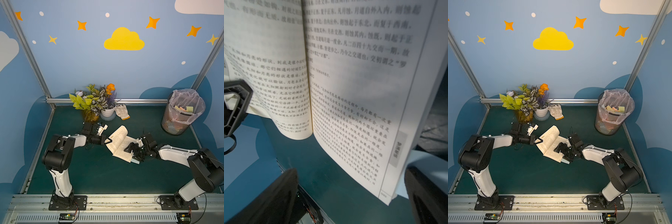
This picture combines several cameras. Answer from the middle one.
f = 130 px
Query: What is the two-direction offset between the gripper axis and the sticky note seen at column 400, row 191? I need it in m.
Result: 0.04 right / 0.02 down
